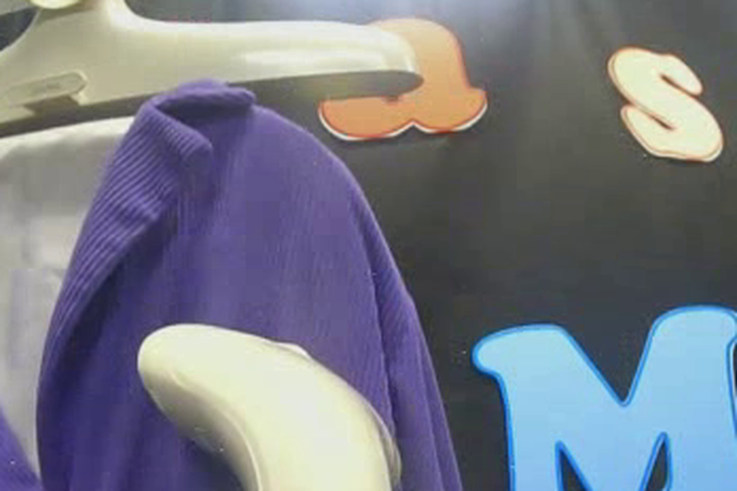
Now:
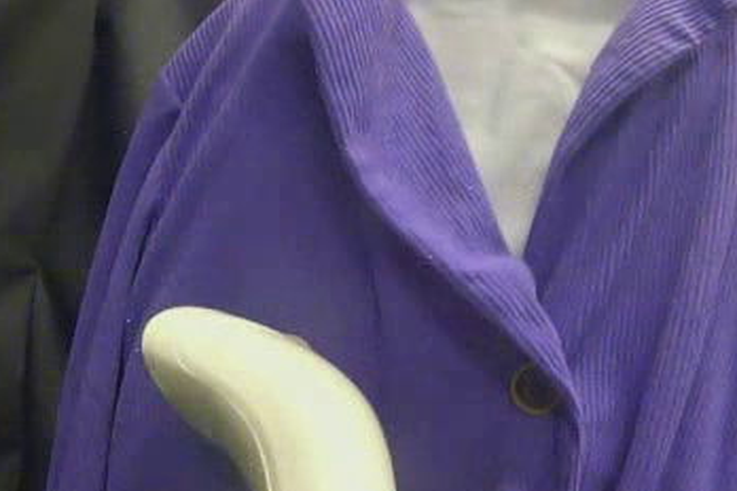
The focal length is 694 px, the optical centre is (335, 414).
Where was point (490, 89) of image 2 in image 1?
[4, 319]
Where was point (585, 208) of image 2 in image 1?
[79, 423]
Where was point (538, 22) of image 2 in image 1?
[41, 225]
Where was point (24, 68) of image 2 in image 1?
out of view
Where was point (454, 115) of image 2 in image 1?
out of view
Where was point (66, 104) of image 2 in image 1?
out of view
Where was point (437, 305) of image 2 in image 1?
out of view
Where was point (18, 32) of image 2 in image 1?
out of view
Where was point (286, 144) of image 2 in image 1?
out of view
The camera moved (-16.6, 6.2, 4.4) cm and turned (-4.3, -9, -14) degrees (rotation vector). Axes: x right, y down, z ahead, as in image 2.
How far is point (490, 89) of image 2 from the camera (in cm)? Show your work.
In image 1: (4, 319)
Lens distortion: too large to triangulate
Depth: about 28.6 cm
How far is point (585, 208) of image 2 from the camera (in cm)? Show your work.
In image 1: (79, 423)
Lens distortion: too large to triangulate
Depth: about 26.5 cm
